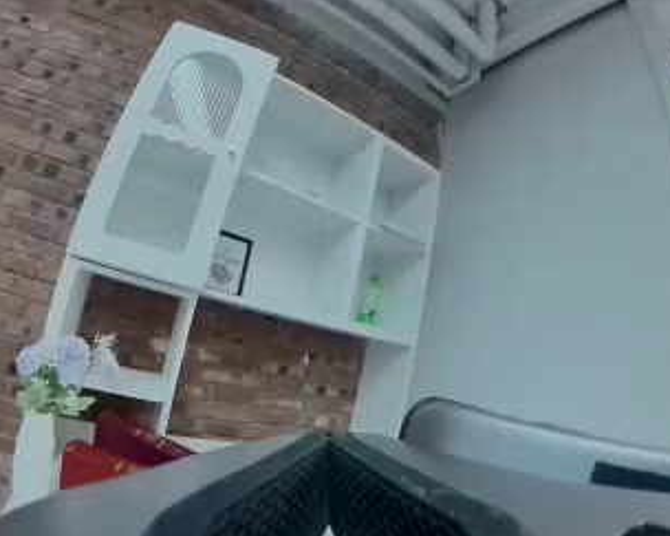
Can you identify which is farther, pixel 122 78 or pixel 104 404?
pixel 122 78

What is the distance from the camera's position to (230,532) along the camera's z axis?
59mm

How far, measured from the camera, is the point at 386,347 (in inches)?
45.22

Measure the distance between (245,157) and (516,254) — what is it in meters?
1.041

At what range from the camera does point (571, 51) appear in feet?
3.856

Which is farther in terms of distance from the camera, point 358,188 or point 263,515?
point 358,188

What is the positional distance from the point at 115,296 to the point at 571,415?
142.6 cm

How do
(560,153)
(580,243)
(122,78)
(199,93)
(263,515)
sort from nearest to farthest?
1. (263,515)
2. (199,93)
3. (122,78)
4. (580,243)
5. (560,153)

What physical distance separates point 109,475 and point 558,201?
1.502 metres

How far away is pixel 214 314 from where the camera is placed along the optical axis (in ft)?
3.278

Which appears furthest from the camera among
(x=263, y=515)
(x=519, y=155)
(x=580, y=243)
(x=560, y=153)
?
(x=519, y=155)

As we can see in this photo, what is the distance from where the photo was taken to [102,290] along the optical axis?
0.828m

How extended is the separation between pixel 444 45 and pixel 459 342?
1420 mm

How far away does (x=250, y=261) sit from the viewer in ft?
3.302

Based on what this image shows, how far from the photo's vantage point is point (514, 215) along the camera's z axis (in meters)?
1.246

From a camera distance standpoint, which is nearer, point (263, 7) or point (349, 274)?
point (349, 274)

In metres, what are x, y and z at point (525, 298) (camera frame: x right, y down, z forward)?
(0.689, 0.109, 1.117)

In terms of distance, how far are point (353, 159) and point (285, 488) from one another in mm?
1121

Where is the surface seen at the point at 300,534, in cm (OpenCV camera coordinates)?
(-1.0, 8.2, 8.5)

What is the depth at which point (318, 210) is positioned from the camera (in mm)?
933

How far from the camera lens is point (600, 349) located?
86.8 centimetres

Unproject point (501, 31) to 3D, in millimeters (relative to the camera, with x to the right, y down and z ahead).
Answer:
(815, -1144, 1339)

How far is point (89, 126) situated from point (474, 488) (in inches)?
47.06
